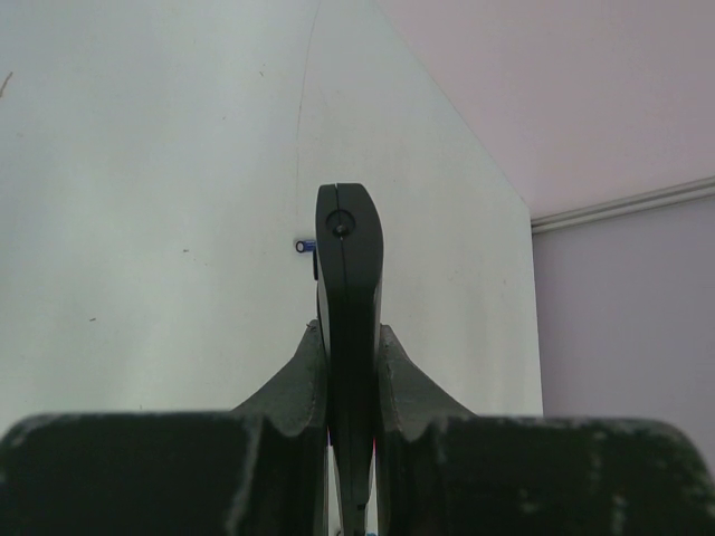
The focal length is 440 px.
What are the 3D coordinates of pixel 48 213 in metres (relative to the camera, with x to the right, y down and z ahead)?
(-0.162, -0.030, 0.224)

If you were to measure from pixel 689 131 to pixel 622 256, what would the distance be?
0.267 meters

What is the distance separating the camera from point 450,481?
3.6 cm

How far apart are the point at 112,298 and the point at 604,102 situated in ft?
2.352

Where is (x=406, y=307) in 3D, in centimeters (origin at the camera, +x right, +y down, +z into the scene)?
(5.0, 4.0, 48.9)

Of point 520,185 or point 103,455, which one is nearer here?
point 103,455

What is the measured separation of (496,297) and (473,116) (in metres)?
0.300

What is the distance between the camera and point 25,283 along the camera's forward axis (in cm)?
21.1

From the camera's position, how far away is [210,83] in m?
0.326

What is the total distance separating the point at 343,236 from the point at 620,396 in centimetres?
88.7

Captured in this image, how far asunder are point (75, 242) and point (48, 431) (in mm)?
234

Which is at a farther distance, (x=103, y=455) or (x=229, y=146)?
(x=229, y=146)

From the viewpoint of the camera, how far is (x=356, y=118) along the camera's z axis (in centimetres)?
47.7

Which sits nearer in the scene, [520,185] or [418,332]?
[418,332]

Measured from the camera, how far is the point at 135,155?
26.8 cm

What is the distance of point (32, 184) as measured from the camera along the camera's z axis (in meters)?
0.221

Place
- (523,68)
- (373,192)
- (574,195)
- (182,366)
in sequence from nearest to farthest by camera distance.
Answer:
(182,366), (373,192), (523,68), (574,195)

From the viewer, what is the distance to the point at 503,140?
0.760m

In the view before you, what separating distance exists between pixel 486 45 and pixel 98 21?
49.1 centimetres

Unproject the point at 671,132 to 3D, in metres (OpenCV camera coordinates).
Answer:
(0.506, -0.227, 0.704)

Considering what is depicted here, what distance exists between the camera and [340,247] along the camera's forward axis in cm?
8.5

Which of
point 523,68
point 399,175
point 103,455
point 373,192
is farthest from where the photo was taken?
point 523,68

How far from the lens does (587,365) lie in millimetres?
848
